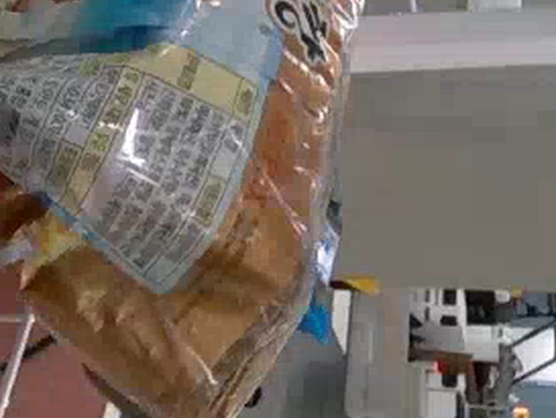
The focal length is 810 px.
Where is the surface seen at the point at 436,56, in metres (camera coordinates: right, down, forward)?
(0.055, -0.054, 0.281)

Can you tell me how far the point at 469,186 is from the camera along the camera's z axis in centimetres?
194.7

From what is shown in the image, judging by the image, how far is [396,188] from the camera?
2.00 meters

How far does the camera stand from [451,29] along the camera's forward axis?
27.9 centimetres

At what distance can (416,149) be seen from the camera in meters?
1.89

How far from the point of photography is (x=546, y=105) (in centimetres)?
171.1

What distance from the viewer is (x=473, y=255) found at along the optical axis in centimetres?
215.1

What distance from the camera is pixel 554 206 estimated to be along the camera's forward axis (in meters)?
1.93

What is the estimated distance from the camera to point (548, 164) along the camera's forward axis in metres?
1.83

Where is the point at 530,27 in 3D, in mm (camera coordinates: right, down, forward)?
(86, -62, 273)

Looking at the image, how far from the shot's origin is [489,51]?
278 millimetres
